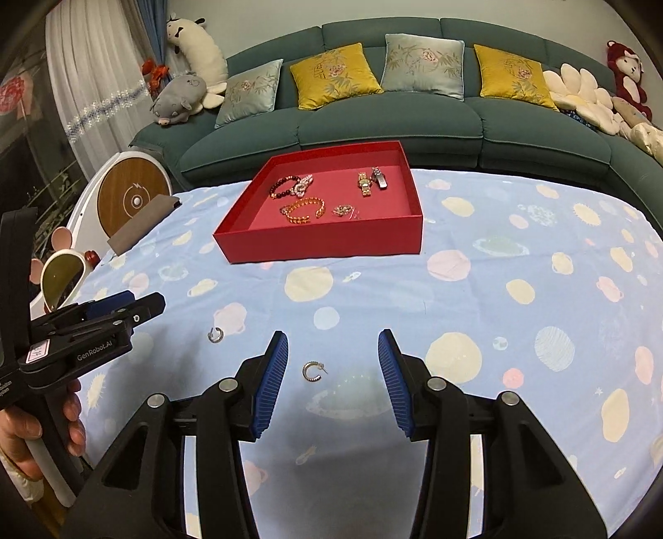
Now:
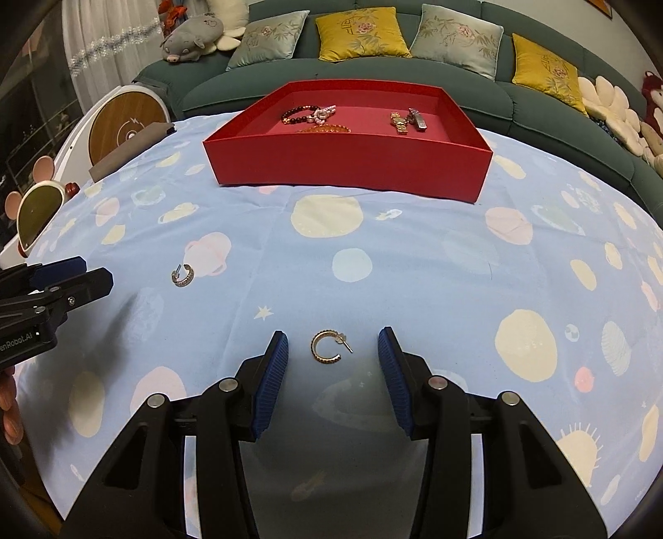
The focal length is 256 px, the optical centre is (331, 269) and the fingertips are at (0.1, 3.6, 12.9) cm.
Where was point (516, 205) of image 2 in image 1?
[458, 246]
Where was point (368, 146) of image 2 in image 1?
[330, 231]
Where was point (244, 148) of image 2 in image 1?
[244, 239]
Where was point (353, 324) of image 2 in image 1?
[328, 357]
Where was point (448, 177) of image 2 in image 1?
[395, 239]
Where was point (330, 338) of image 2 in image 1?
[314, 366]
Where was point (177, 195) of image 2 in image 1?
[198, 272]
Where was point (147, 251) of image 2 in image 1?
[184, 318]
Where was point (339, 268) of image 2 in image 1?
[317, 321]
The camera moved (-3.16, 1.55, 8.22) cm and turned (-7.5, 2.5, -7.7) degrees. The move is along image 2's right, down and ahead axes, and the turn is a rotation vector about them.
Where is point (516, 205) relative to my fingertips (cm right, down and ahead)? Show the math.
Same point in image 1: (458, 246)
Lens distortion: too large to triangulate
Estimated depth ≈ 18.3 cm
Right of the camera ≈ 16.9 cm
Down from the camera ≈ -5.8 cm
From the fingertips = (right, down, depth) − fingertips = (16.9, -5.8, 18.3) − (0.1, 3.6, 12.9) = (16.8, -9.4, 5.4) cm
Is that point where the fingertips would close? no
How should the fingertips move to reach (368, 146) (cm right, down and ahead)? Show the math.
Same point in image 1: (330, 231)
Lens distortion: too large to triangulate
Estimated depth ≈ 16.9 cm
Right of the camera ≈ 2.6 cm
Down from the camera ≈ -8.8 cm
From the fingertips = (right, down, depth) − fingertips = (2.6, -8.8, 16.9) − (0.1, 3.6, 12.9) = (2.5, -12.4, 4.0) cm
Is that point where the fingertips would close? no
